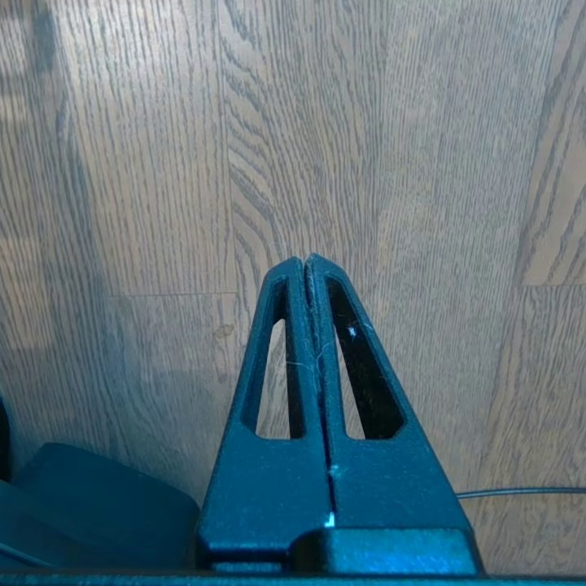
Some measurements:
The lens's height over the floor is 17 inches.
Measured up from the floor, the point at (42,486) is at 4 inches.
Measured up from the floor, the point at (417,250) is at 0 inches.
